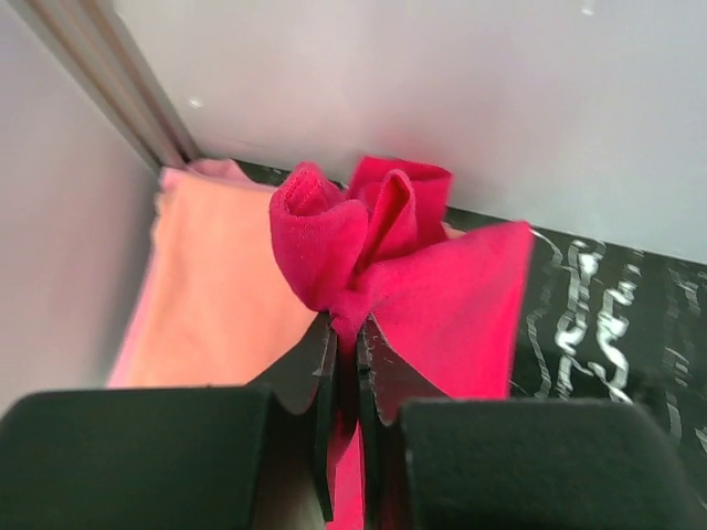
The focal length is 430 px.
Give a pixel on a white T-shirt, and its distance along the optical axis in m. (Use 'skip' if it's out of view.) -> skip
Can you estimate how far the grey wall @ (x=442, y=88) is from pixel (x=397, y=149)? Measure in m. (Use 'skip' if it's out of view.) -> 0.081 meters
